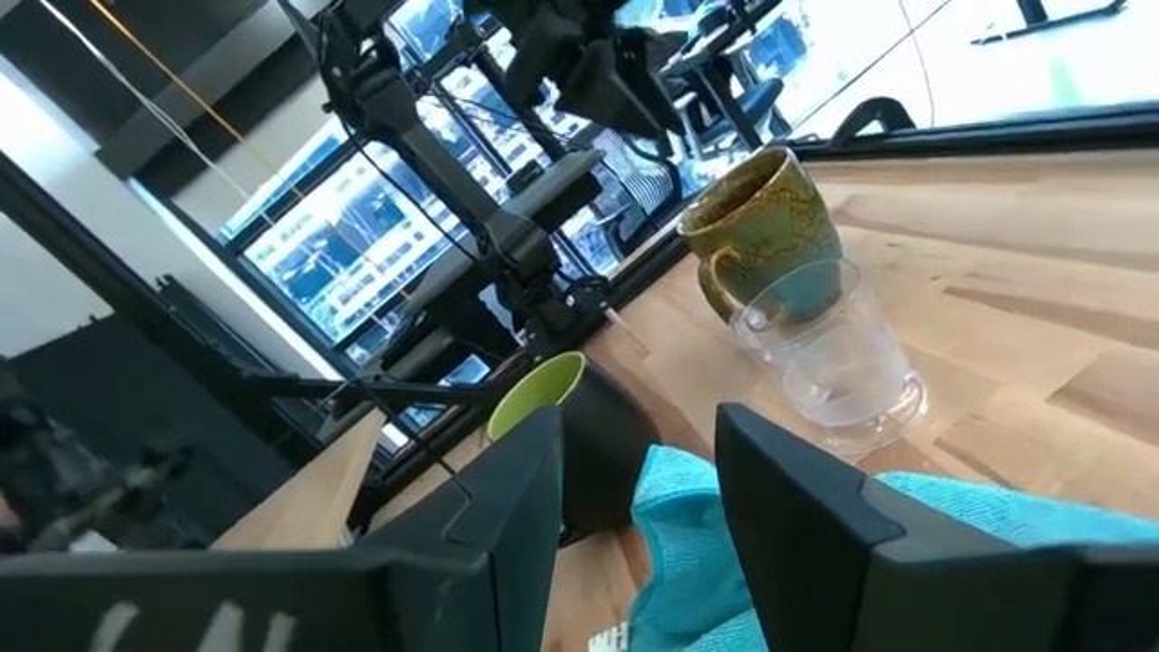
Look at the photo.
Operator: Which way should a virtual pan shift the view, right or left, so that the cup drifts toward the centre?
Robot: right
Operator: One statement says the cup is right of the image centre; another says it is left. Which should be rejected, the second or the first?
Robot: the second
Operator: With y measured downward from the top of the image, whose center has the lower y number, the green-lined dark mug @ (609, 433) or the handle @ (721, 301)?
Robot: the handle
